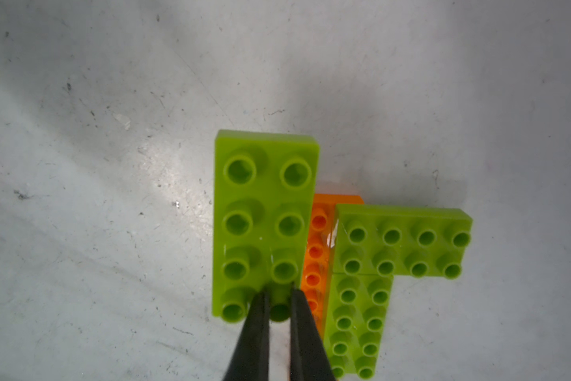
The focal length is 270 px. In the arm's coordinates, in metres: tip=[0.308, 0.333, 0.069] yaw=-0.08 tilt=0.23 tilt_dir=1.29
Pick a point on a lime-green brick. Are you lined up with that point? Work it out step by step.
Lime-green brick: pixel (263, 202)
Going straight down, the gripper lands at: (282, 306)
Offset right in the image ≈ -0.006 m
Offset up in the image ≈ 0.038 m
Image right, in the arm's axes = (cos(yaw), sin(yaw)) = (cos(-0.08), sin(-0.08)) = (0.997, -0.080)
Image up, in the arm's axes = (-sin(yaw), cos(yaw)) = (0.080, 0.997)
Move = offset right * image right + offset up * image up = -0.006 * (0.997, -0.080) + 0.038 * (0.080, 0.997) = (-0.003, 0.038) m
New position = tip + move = (0.308, 0.333) + (-0.003, 0.038) = (0.305, 0.371) m
Distance to move = sqrt((-0.003)^2 + 0.038^2) = 0.038 m
Lined up (within 0.02 m)? 0.038 >= 0.02, so no
